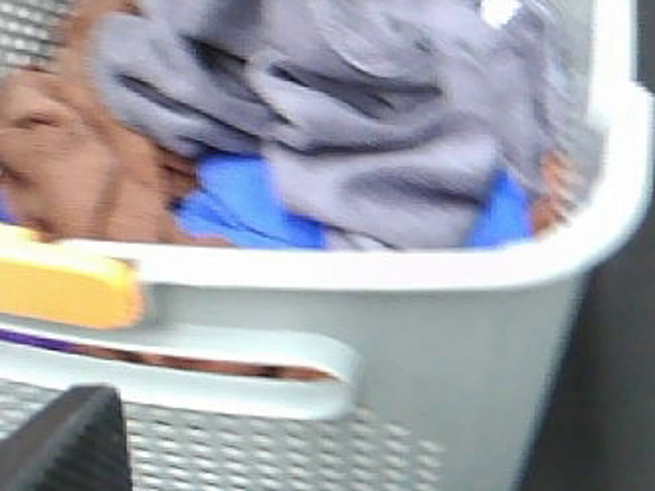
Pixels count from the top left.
(1) The distance from the gripper fingertips to the blue cloth seen at (x=244, y=198) is what? Give it in centimeters. Answer in a sentence.
Solution: Distance from the claw tips to the blue cloth seen at (x=244, y=198) is estimated at 31.8 cm.
(2) Measure the gap from the fingertips to the towel seen at (x=343, y=72). Give it in centimeters. Answer in a sentence.
Solution: The distance from the fingertips to the towel seen at (x=343, y=72) is 27.6 cm.
(3) lateral delta fingertips to the grey perforated basket seen at (x=432, y=367)
Give it in centimeters. Answer in a sentence.
Solution: The lateral shift required before the jaws line up with the grey perforated basket seen at (x=432, y=367) is 0.8 cm right.
(4) State the lateral offset of the brown cloth seen at (x=56, y=139) with respect to the gripper tips. Give it in centimeters. Answer in a sentence.
Solution: Measured left/right from the fingertips, the brown cloth seen at (x=56, y=139) sits 14.1 cm left.
(5) Would the grey perforated basket seen at (x=432, y=367) remain out ahead of the end effector after it moves 6 cm forward?
Solution: Yes
